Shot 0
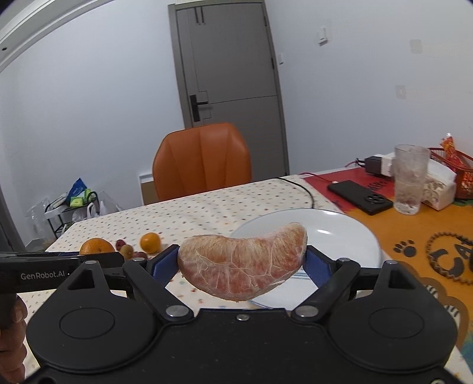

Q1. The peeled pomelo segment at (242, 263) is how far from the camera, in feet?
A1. 0.4

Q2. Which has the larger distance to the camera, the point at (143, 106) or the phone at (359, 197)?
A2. point at (143, 106)

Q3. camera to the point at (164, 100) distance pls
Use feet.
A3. 5.6

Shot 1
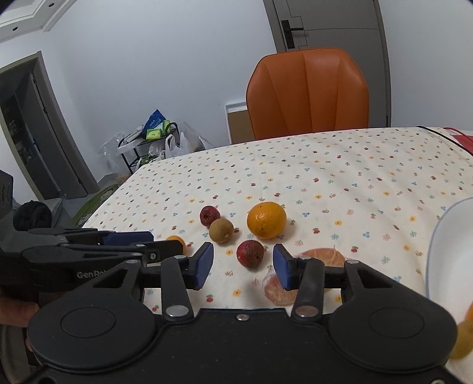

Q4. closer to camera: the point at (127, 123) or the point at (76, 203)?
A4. point at (127, 123)

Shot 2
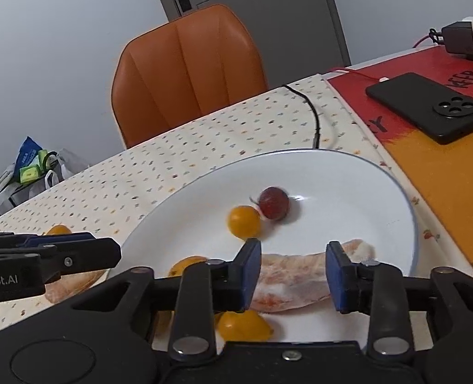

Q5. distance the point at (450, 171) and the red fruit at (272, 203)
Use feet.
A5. 0.5

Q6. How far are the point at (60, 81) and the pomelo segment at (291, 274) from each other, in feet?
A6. 6.8

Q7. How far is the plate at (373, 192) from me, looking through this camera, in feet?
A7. 0.7

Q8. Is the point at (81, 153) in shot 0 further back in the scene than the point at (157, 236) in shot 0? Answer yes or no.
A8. yes

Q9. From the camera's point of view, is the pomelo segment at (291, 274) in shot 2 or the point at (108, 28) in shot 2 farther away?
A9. point at (108, 28) in shot 2

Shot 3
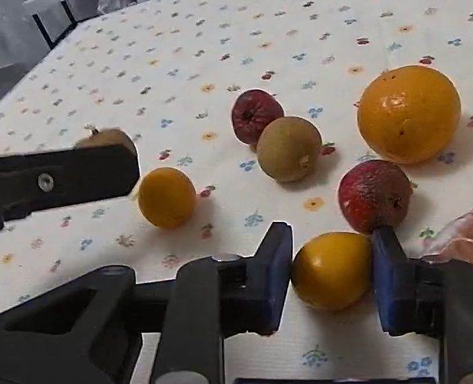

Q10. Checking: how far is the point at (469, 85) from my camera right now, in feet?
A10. 0.7

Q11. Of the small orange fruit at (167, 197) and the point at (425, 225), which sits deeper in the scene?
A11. small orange fruit at (167, 197)

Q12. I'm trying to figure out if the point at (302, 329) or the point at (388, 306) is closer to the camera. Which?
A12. point at (388, 306)

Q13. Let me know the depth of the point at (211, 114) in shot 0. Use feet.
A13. 6.0

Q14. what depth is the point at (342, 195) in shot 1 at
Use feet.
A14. 0.8

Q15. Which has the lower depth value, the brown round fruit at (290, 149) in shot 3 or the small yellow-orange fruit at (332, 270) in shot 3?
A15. small yellow-orange fruit

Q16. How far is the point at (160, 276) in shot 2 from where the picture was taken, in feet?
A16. 0.8

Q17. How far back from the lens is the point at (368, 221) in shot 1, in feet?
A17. 0.7

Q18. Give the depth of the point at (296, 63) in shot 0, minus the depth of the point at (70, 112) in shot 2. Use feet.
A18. -1.7

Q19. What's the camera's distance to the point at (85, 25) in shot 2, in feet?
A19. 5.4

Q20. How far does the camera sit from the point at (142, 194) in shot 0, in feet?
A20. 6.1

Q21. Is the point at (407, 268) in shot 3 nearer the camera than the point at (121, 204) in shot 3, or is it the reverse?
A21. point at (407, 268) in shot 3

